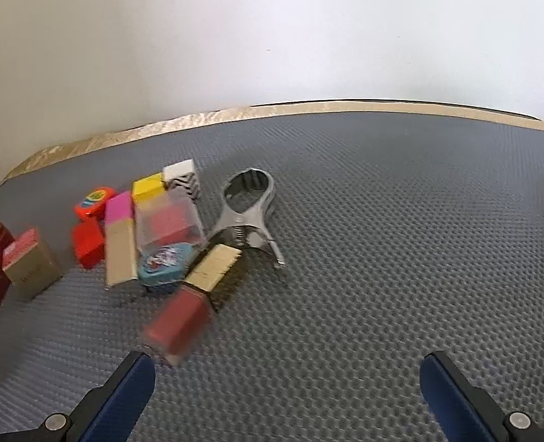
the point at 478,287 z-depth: 167 mm
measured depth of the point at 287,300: 187 mm
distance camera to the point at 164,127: 466 mm
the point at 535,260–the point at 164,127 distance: 499 mm
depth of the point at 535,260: 173 mm
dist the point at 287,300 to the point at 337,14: 405 mm
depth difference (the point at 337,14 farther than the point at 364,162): 85 mm
